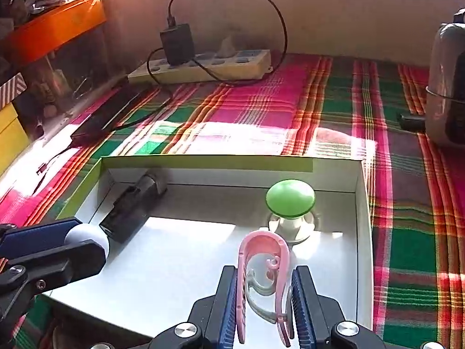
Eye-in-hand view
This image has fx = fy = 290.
From the image, the width of the green knob located at (291, 199) is estimated at 3.3 centimetres.
The power strip appears at a camera distance of 39.0 centimetres.
The green knob located at (291, 199) and the pink clip located at (260, 241) differ in depth, and the closer of them is the pink clip.
